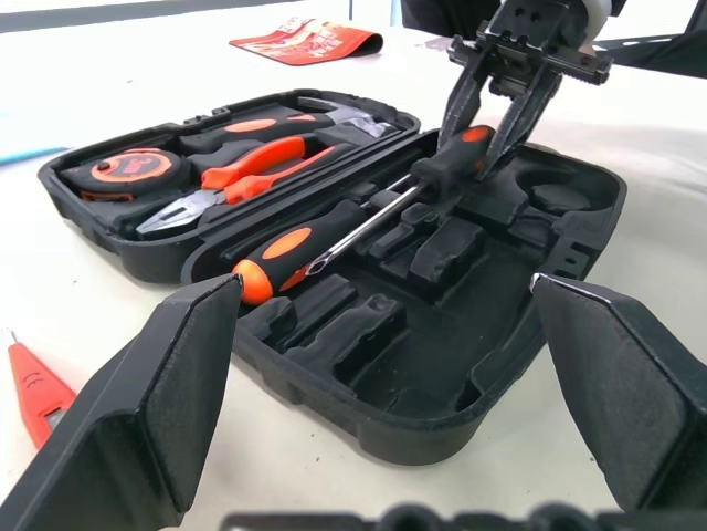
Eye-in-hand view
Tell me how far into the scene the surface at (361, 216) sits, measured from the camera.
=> approximately 22.6 cm
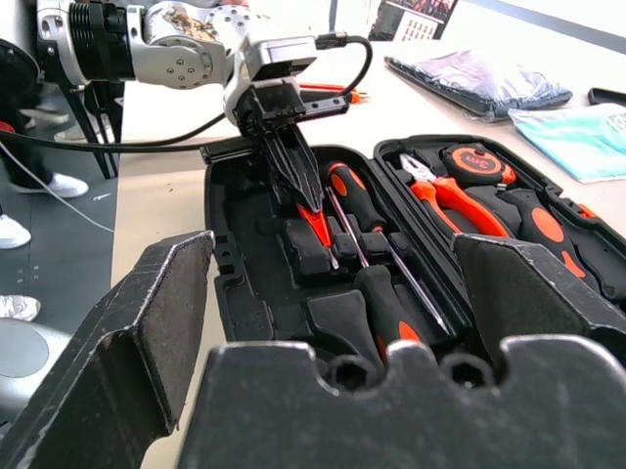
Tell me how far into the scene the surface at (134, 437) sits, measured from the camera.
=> approximately 6.3 cm
